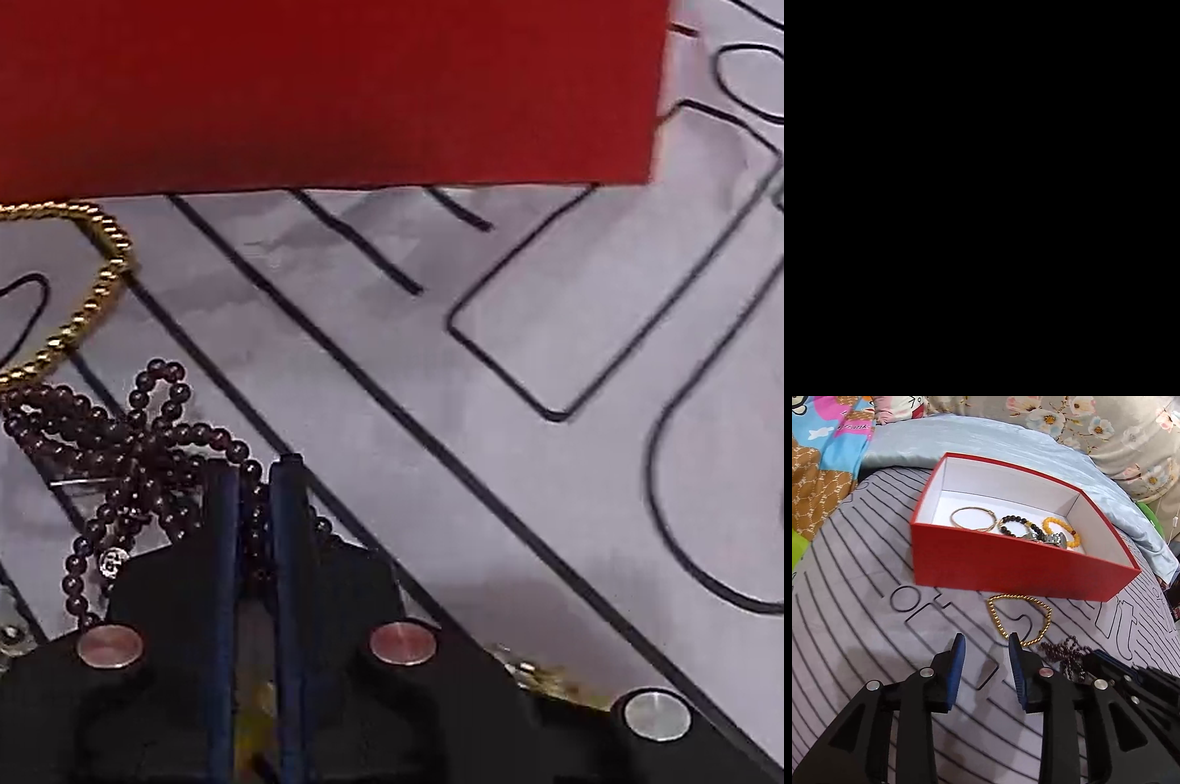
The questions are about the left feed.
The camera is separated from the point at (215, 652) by 0.082 m.
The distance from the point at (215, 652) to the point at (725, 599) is 0.081 m.
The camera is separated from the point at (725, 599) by 0.120 m.
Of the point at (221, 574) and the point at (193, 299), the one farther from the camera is the point at (193, 299).
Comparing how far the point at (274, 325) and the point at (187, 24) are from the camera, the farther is the point at (274, 325).
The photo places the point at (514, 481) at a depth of 0.133 m.
